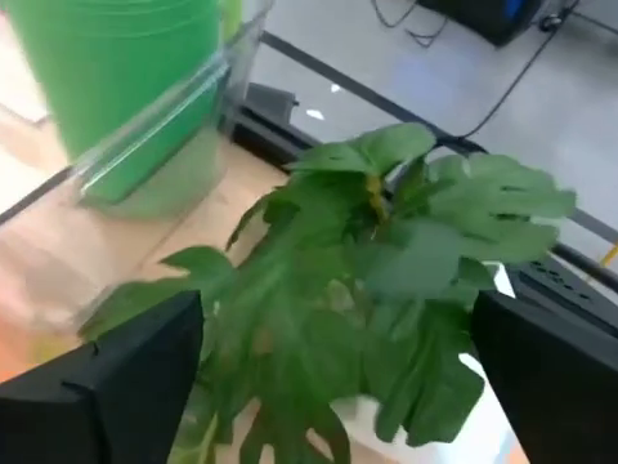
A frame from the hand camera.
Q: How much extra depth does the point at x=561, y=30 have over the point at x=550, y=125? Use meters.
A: 0.36 m
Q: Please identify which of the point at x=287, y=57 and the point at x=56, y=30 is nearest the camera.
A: the point at x=56, y=30
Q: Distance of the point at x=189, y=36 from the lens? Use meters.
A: 0.14 m
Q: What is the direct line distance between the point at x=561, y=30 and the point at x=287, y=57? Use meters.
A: 1.33 m
